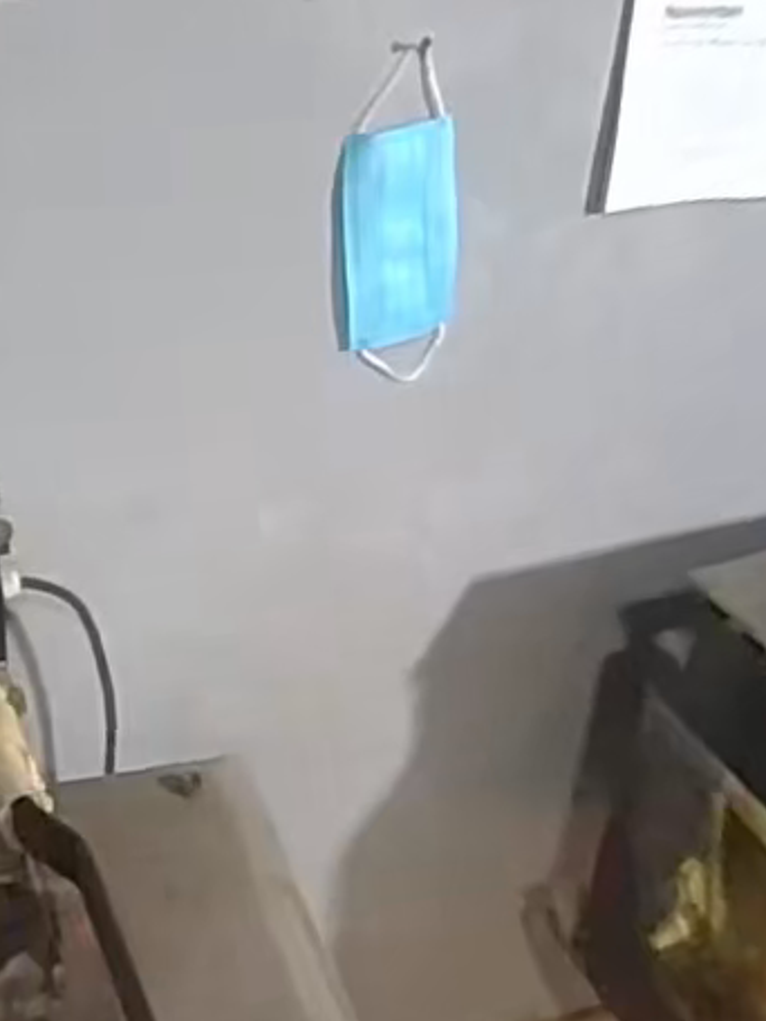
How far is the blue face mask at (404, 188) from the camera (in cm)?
98.7
